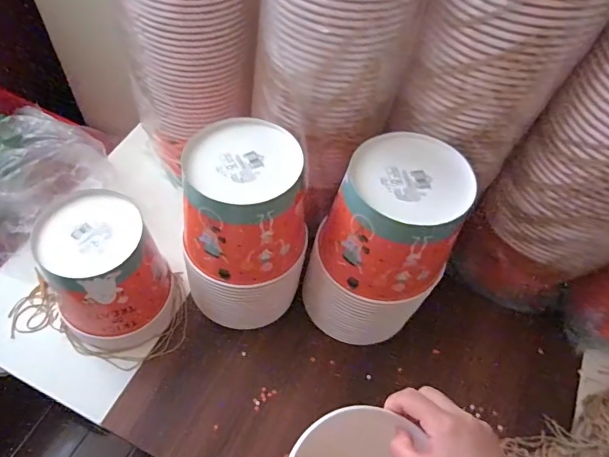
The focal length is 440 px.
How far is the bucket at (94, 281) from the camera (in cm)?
59.9
